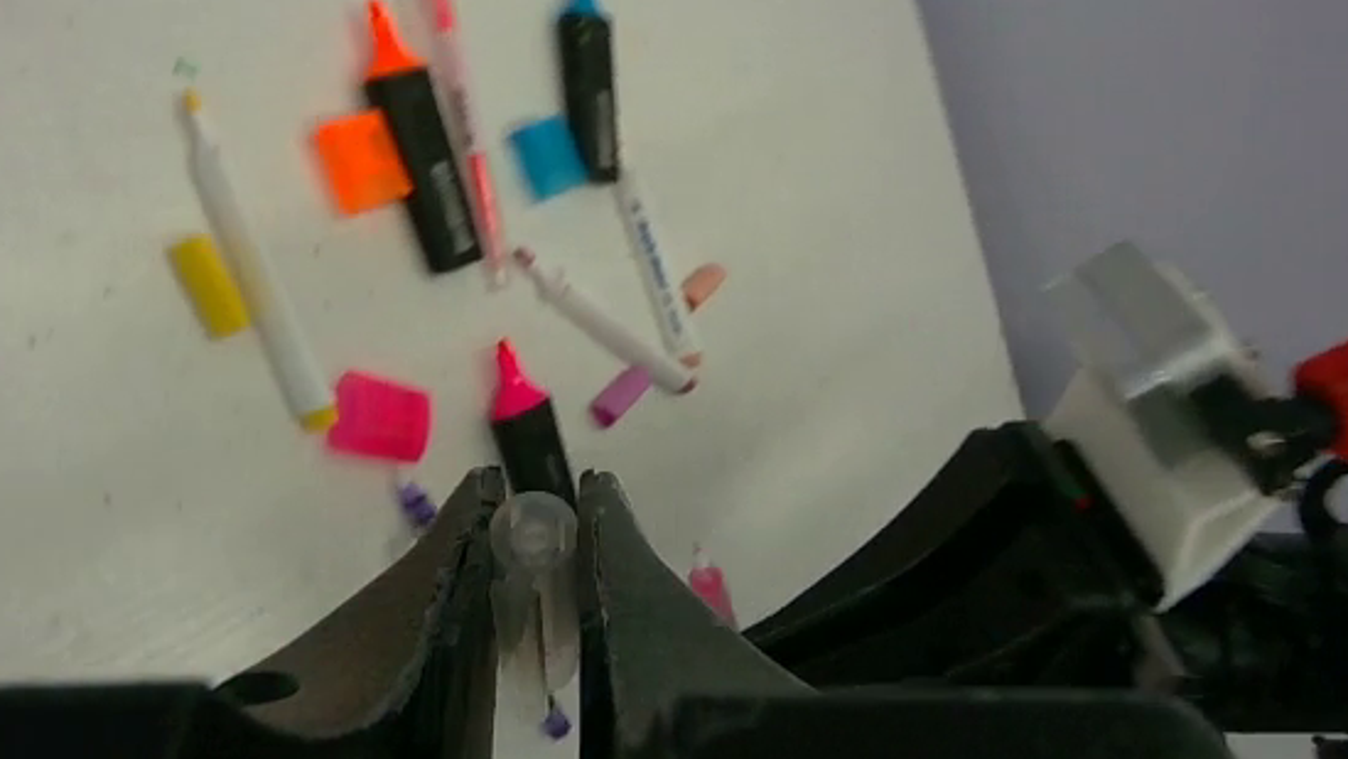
From the camera's view, does putting your hand on the right side of the yellow cap seen at [205, 283] and pushing move the yellow cap seen at [205, 283] toward the small translucent cap seen at [534, 524]?
[A] no
[B] yes
-> A
Relative to the orange-tipped highlighter seen at [428, 175], is steering to the right a move away from or toward it?
[A] away from
[B] toward
-> A
If the robot must leave behind whichever item appears nearer the bottom of the photo, which of the blue cap seen at [548, 158] or the yellow cap seen at [205, 283] does it take?
[A] the yellow cap
[B] the blue cap
-> B
If this photo were rotated 180 degrees, which side would the orange-tipped highlighter seen at [428, 175] be on, left or right?
[A] left
[B] right
-> B
If a flash went off at the camera, which object would its light reach first, the small translucent cap seen at [534, 524] or the orange cap seen at [362, 163]?
[A] the orange cap
[B] the small translucent cap
-> B
Tap the blue-tipped highlighter seen at [588, 92] on its side nearest the orange cap seen at [362, 163]. Does it scoot left or right as the camera sees it?
[A] right
[B] left
-> A
